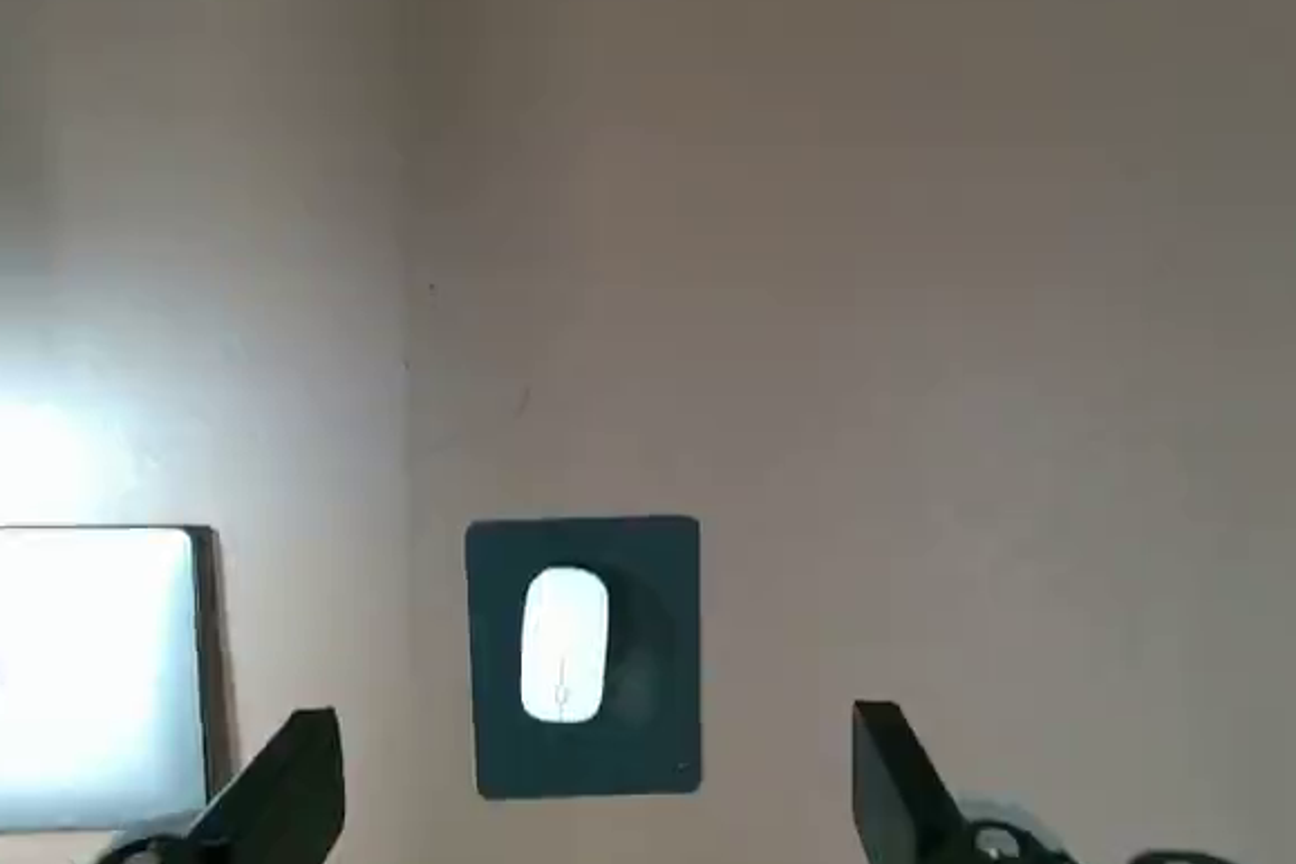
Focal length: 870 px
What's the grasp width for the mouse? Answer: 57 millimetres
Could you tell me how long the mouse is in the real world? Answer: 110 millimetres
